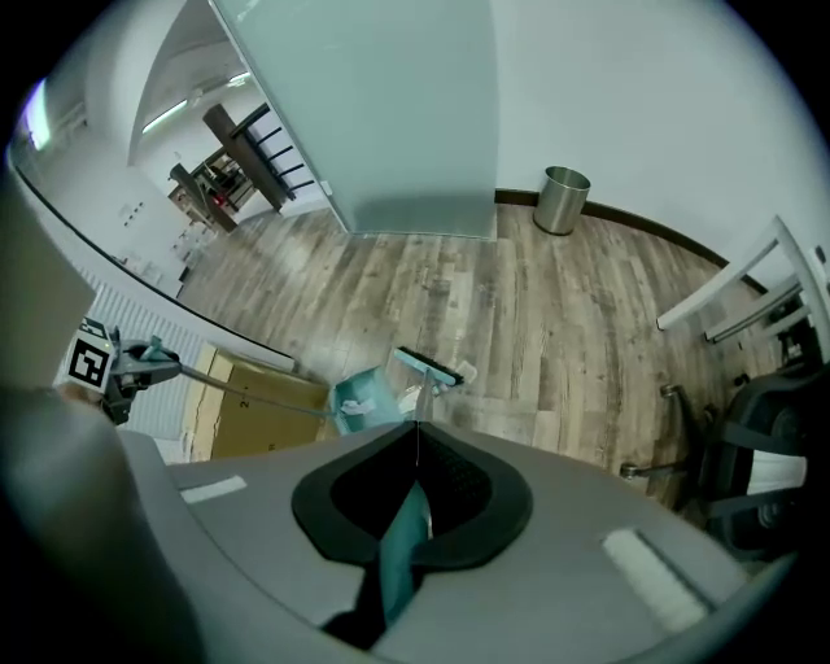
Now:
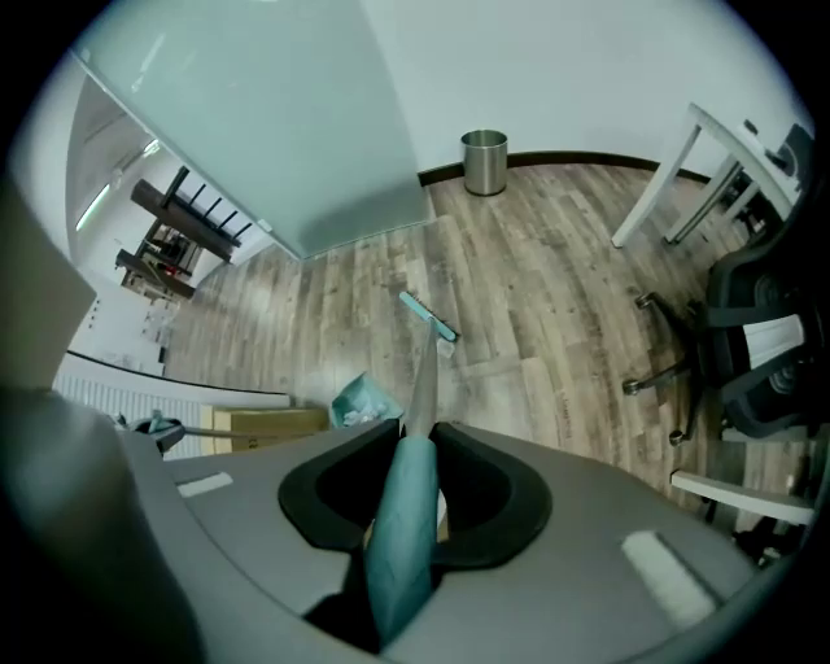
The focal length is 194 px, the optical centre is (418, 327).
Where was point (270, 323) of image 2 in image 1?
[299, 284]
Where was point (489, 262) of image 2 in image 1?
[537, 301]
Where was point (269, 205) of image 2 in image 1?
[336, 170]
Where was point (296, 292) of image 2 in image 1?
[334, 263]
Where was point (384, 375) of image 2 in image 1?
[397, 376]
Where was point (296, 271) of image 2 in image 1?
[341, 243]
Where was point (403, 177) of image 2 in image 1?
[477, 188]
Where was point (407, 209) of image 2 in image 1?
[471, 220]
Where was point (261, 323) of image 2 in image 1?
[290, 280]
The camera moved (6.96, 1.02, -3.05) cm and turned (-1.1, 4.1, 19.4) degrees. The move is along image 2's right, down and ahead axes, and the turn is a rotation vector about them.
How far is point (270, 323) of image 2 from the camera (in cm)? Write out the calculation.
Match in image 1: (299, 284)
Lens distortion: too large to triangulate
Estimated depth ≈ 107.5 cm
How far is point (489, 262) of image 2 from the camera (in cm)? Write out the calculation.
Match in image 1: (537, 301)
Lens distortion: too large to triangulate
Estimated depth ≈ 81.8 cm
